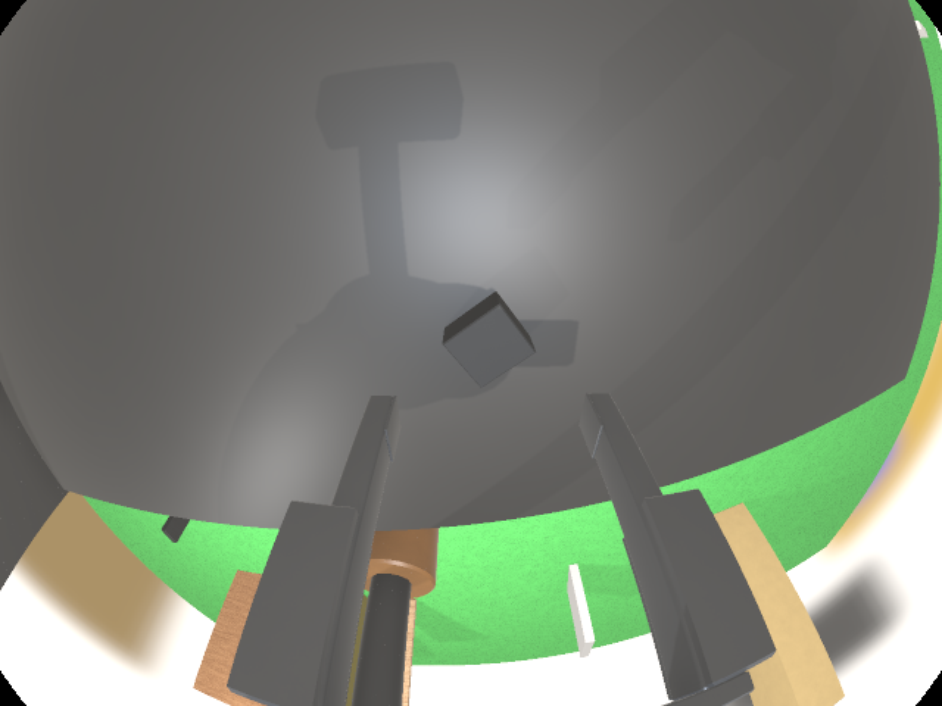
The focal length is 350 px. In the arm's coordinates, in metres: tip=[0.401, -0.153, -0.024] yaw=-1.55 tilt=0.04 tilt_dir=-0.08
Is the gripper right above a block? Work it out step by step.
Block: pixel (487, 340)
Spot straight below the gripper: (486, 363)
Offset right in the image ≈ 0.001 m
Offset up in the image ≈ 0.013 m
Image right, in the arm's axes = (cos(yaw), sin(yaw)) = (cos(-1.55), sin(-1.55)) = (0.021, -1.000)
Image up, in the arm's axes = (-sin(yaw), cos(yaw)) = (1.000, 0.021)
Move = offset right × image right + offset up × image up = 0.001 × (0.021, -1.000) + 0.013 × (1.000, 0.021) = (0.013, -0.001) m
New position = tip + move = (0.401, -0.153) + (0.013, -0.001) = (0.414, -0.154) m
Length of the move = √(0.013² + (-0.001)²) = 0.013 m
Lined up (within 0.02 m)? 0.013 < 0.02, so yes
